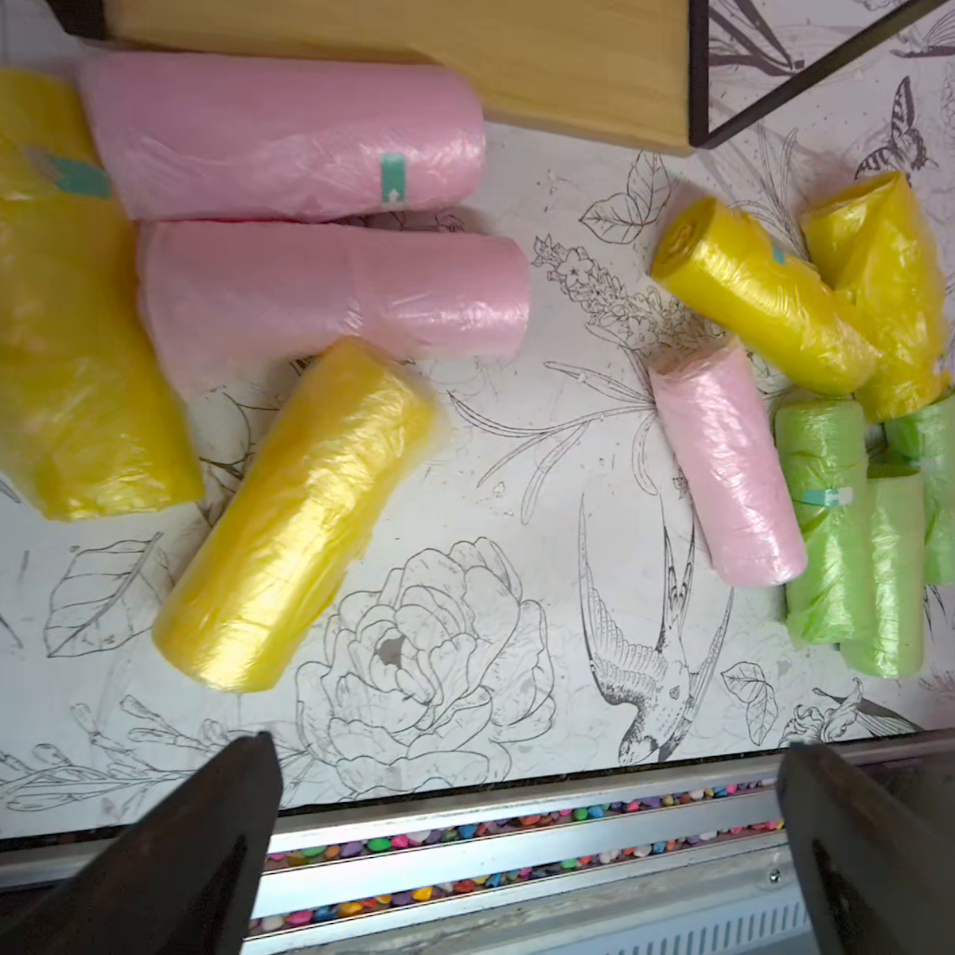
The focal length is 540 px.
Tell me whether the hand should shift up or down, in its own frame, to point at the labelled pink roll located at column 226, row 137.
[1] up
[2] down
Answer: 1
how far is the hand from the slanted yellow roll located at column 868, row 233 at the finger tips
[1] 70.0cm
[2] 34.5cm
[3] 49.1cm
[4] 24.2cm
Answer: 2
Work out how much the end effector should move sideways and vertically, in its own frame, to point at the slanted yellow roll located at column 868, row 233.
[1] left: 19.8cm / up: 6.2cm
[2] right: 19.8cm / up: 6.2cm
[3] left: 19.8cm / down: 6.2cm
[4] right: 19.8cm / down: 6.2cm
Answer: 2
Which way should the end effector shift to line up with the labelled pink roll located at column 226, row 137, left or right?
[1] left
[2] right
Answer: 1
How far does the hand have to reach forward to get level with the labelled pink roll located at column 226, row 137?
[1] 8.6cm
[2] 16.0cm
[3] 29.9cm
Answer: 2
